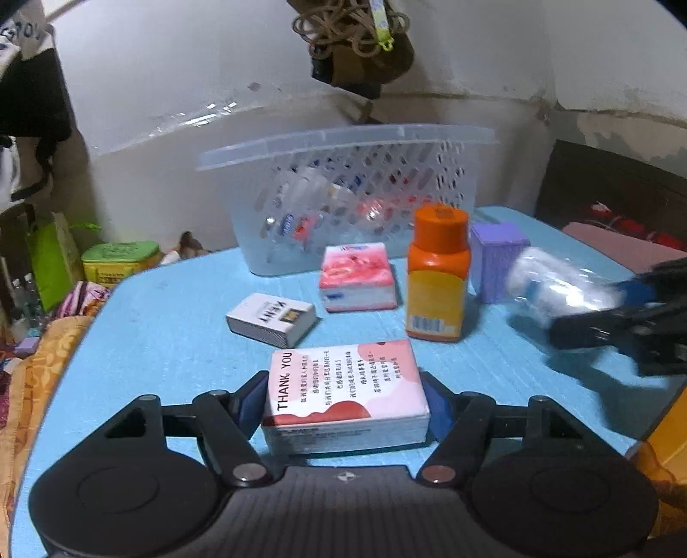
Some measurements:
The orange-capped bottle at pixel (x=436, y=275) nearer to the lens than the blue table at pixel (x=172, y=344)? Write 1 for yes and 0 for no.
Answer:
1
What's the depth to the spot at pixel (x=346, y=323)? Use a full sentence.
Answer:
The depth of the spot at pixel (x=346, y=323) is 22.5cm.
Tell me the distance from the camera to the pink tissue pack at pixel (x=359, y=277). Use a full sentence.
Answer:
The photo places the pink tissue pack at pixel (x=359, y=277) at a depth of 22.4cm.
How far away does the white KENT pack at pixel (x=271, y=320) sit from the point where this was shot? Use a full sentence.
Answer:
The z-distance from the camera to the white KENT pack at pixel (x=271, y=320) is 21.1cm.
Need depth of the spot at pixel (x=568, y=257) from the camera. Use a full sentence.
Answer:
The spot at pixel (x=568, y=257) is at a depth of 29.0cm.
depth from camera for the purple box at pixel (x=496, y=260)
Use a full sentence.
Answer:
From the look of it, the purple box at pixel (x=496, y=260) is 20.3cm from the camera.
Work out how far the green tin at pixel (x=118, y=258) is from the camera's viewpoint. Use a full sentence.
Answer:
In this image, the depth of the green tin at pixel (x=118, y=258) is roughly 80.7cm.
